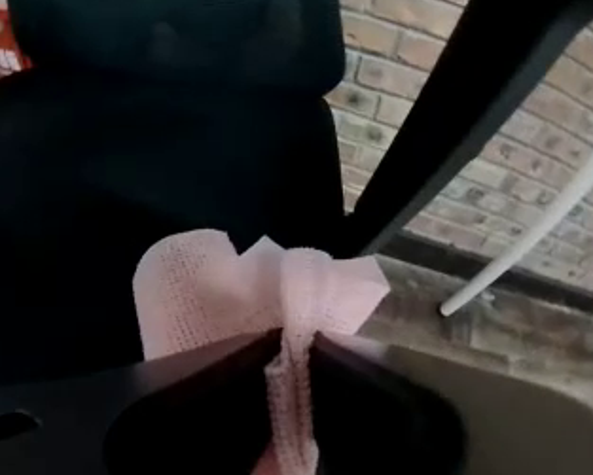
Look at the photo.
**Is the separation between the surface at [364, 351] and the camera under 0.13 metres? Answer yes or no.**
Yes

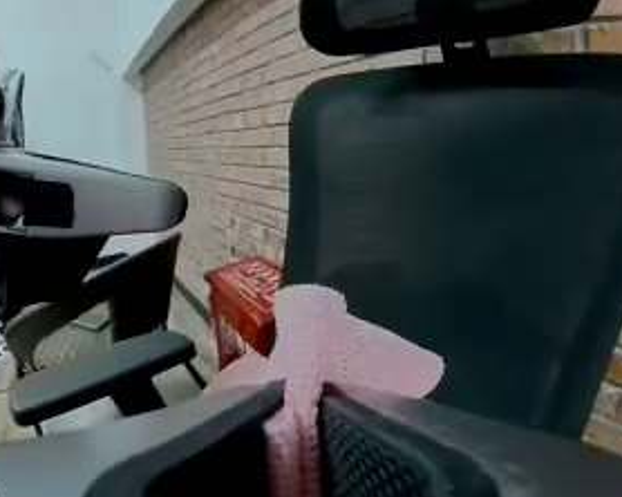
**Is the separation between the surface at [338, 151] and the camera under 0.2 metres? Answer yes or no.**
No

